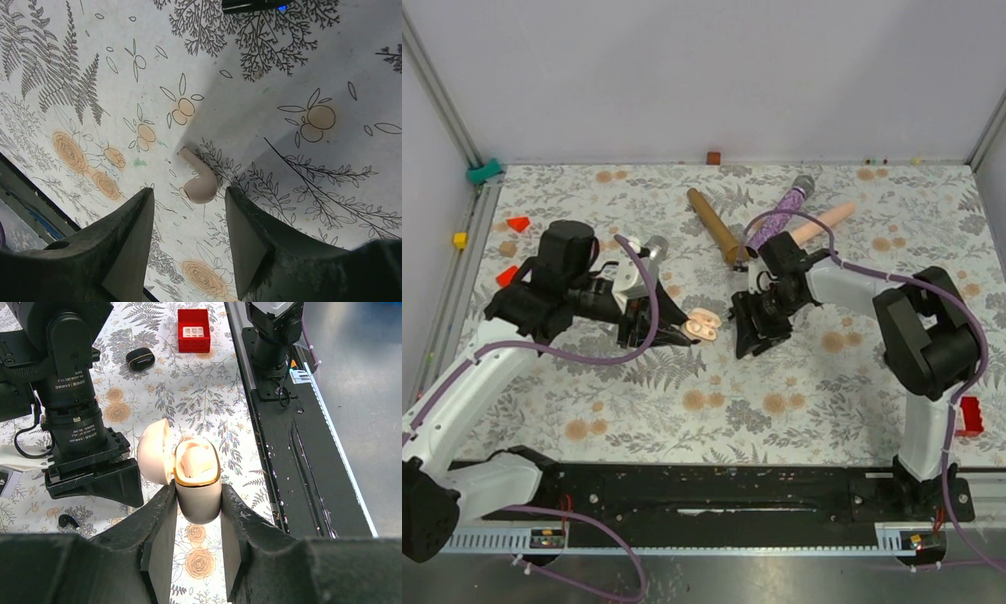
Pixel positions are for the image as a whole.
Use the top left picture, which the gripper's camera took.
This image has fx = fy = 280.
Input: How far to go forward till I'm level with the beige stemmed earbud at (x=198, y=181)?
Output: 0.6 cm
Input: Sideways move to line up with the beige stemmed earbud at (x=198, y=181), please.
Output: right by 0.5 cm
